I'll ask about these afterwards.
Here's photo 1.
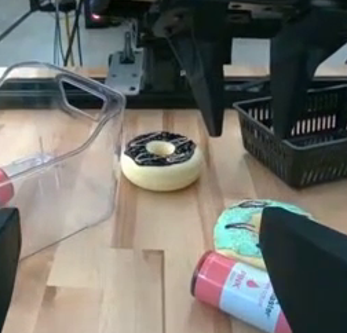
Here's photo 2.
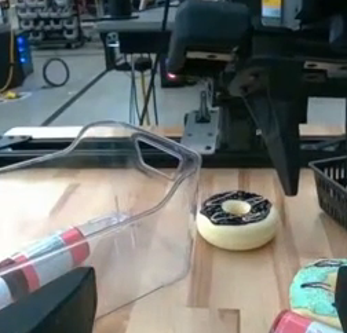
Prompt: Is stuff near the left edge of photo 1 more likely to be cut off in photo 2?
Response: no

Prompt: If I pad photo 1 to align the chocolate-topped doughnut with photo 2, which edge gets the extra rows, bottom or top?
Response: top

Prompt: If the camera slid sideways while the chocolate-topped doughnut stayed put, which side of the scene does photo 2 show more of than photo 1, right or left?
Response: left

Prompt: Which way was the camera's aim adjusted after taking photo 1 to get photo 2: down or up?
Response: up

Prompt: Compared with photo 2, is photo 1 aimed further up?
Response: no

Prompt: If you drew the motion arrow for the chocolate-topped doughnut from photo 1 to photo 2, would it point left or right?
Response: right

